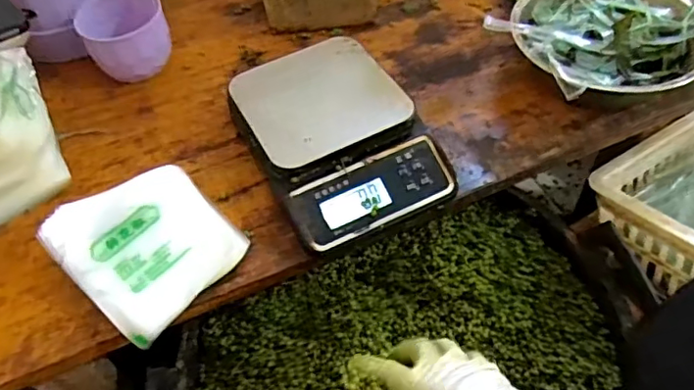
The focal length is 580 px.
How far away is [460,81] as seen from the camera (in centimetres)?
63.4

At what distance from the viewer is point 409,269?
59.7cm

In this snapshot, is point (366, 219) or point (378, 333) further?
point (378, 333)

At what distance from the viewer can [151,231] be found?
49.7cm

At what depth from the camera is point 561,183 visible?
1.079m

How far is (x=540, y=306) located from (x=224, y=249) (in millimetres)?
330

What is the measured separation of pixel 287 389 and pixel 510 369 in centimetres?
21.5

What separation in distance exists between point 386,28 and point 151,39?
275 mm

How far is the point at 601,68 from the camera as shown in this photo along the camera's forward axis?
1.821 feet

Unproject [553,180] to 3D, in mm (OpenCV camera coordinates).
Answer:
(388, -27, 1083)

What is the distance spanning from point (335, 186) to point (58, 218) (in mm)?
241

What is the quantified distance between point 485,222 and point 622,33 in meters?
0.240

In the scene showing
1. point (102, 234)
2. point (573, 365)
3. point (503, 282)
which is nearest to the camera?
point (102, 234)

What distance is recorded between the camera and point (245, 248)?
0.494 metres

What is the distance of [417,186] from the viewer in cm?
51.5

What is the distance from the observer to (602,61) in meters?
0.559

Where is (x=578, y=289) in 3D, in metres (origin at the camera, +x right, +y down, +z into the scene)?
(0.244, 0.099, 0.605)

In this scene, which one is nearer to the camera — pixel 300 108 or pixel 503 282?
pixel 300 108

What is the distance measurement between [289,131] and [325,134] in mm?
34

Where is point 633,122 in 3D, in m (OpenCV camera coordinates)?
(0.293, -0.074, 0.588)

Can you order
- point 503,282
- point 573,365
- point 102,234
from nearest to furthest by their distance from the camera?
point 102,234 < point 573,365 < point 503,282

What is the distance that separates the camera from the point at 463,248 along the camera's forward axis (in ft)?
1.975
